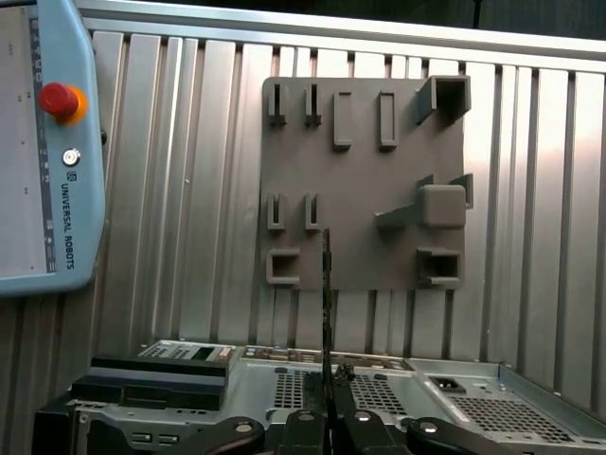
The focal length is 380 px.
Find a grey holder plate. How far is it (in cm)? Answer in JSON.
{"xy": [363, 154], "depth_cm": 38.0}
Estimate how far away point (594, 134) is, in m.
0.392
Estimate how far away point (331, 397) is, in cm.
13.1
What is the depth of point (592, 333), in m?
0.382
